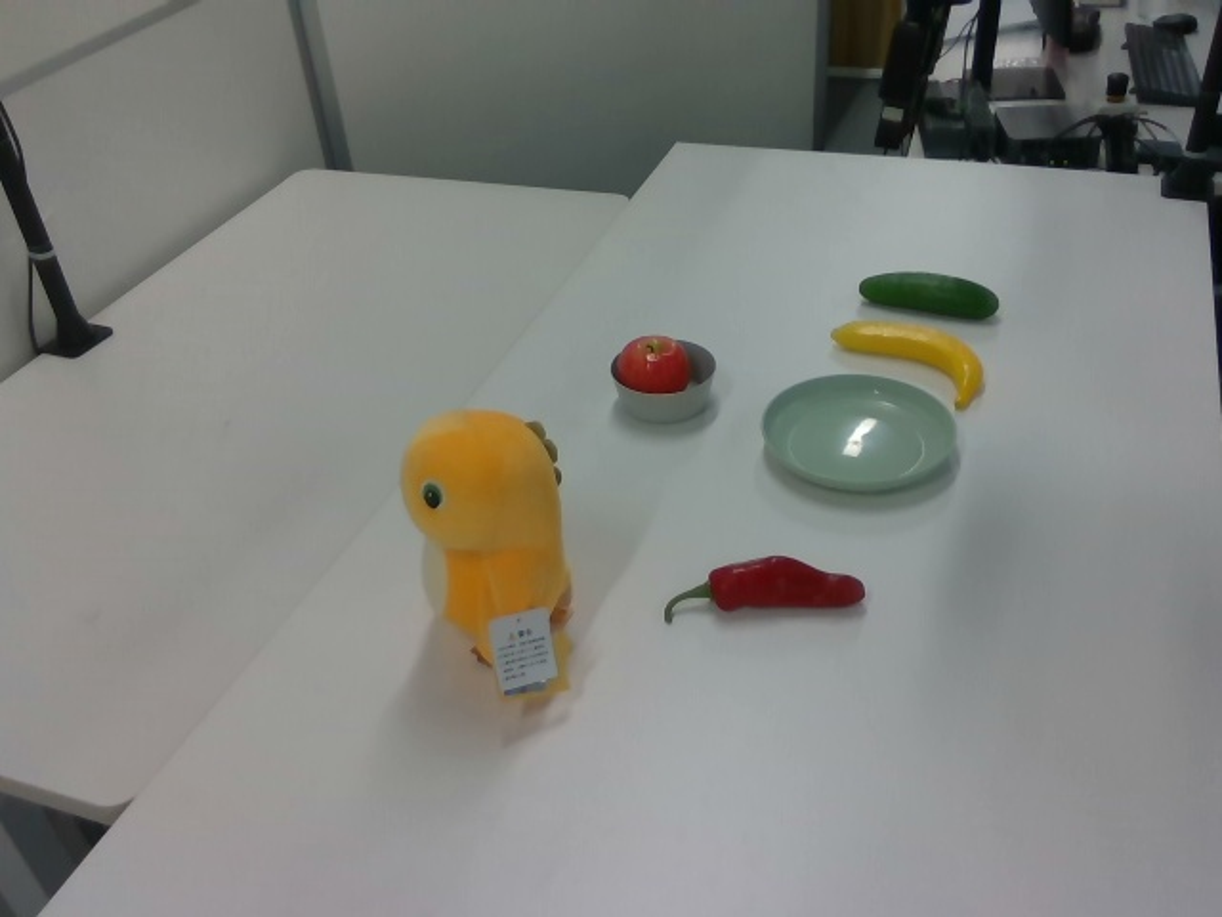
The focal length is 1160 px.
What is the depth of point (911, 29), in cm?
90.8
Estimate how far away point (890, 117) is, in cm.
95.9
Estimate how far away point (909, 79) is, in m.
0.920
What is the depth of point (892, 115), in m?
0.963
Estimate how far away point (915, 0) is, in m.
0.922
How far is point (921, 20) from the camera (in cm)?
92.7
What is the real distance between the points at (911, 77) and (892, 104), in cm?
2.6
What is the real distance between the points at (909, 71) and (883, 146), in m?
0.074
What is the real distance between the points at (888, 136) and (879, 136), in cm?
0.8
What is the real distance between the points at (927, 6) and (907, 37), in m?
0.036
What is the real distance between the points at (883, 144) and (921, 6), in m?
0.109
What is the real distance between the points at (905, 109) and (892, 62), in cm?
4.9
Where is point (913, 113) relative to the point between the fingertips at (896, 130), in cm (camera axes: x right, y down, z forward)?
2.3, -2.4, 2.9
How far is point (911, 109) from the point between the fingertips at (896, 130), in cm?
4.4
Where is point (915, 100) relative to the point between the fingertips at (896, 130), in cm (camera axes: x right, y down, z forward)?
2.3, -3.4, 2.3
